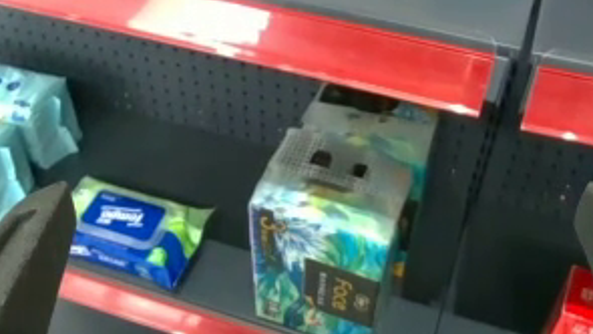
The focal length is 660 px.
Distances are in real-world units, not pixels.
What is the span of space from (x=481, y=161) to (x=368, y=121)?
0.213 m

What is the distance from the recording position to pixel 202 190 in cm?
85.7

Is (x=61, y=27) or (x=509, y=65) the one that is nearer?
(x=509, y=65)

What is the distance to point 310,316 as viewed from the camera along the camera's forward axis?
2.251 ft

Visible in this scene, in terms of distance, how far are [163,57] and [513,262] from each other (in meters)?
0.523

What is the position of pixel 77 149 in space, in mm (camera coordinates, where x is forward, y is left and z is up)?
(909, 303, 22)

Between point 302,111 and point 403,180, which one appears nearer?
point 403,180

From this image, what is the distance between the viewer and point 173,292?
2.423 ft

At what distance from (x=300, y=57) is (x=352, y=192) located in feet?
0.631

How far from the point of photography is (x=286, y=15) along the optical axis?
0.441m

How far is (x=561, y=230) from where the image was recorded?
821 mm

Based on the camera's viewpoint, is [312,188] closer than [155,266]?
Yes

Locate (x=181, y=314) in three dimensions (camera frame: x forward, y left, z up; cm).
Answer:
(73.2, 13.0, -16.9)

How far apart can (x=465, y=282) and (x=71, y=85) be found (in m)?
0.631

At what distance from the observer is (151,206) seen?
2.583 feet

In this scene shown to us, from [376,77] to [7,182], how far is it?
1.832ft

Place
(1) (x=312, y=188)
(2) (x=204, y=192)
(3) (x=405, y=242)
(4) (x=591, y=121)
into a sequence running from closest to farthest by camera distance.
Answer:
1. (4) (x=591, y=121)
2. (1) (x=312, y=188)
3. (3) (x=405, y=242)
4. (2) (x=204, y=192)

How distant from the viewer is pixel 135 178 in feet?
2.856

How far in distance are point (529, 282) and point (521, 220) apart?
93 mm

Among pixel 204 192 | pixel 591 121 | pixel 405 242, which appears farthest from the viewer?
pixel 204 192

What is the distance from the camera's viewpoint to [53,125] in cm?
86.7

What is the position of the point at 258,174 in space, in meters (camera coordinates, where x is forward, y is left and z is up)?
(0.880, 0.050, -0.011)

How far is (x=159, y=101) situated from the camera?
0.945 meters
